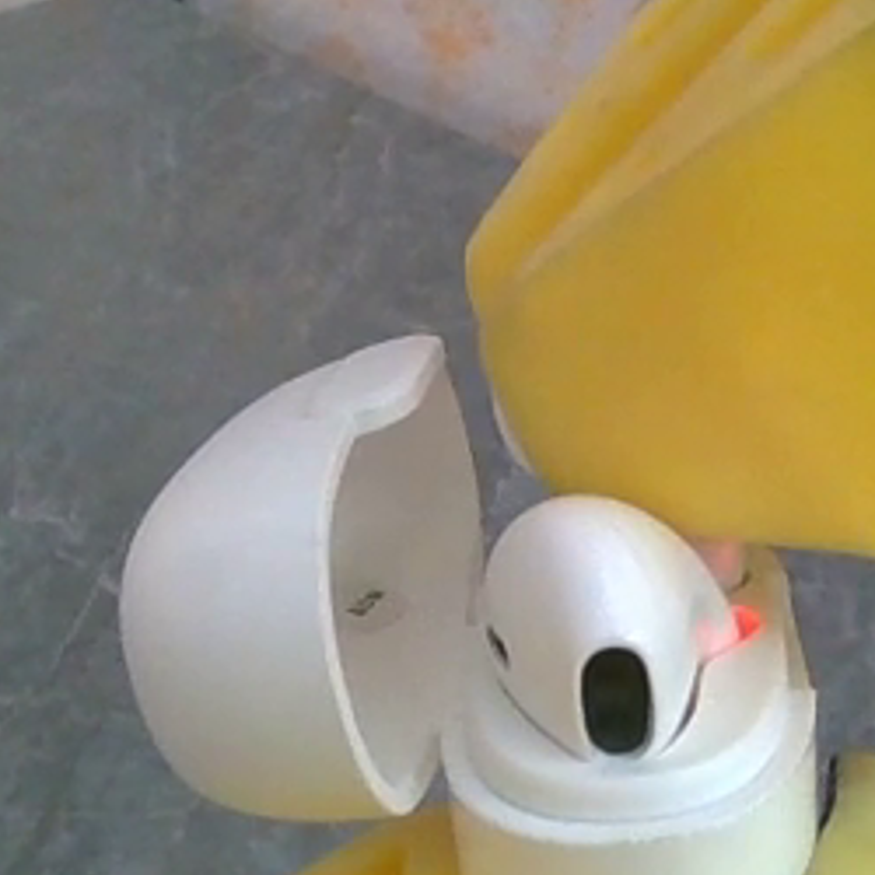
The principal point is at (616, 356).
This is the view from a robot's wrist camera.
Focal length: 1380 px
[request] In millimetres, what is the displacement from the camera's optical center to the white earbud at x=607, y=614? Use the axes x right, y up, z backward.
[reply] (0, -13, -69)
[request] Tell me the coordinates of the lid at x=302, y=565 in the camera's frame of reference, where the axes are x right, y up, z backward, in millimetres.
[reply] (-15, -10, -68)
